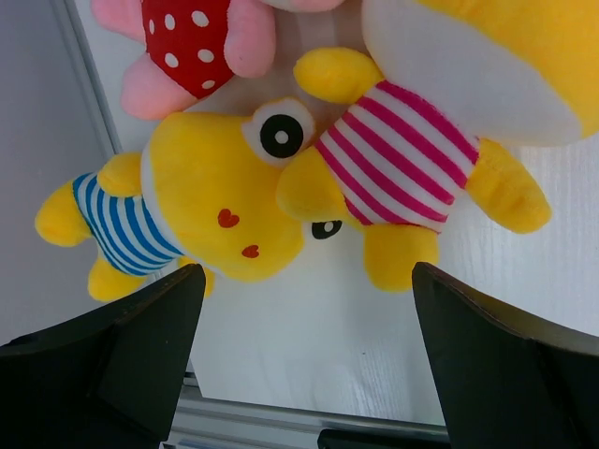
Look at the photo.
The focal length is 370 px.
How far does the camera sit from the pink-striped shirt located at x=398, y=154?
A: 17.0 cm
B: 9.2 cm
A
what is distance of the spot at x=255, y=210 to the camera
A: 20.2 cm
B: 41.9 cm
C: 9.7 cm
A
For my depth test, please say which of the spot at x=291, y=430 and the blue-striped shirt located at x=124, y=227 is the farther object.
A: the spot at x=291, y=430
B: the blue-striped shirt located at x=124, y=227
A
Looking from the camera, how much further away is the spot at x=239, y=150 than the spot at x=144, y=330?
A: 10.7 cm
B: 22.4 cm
A
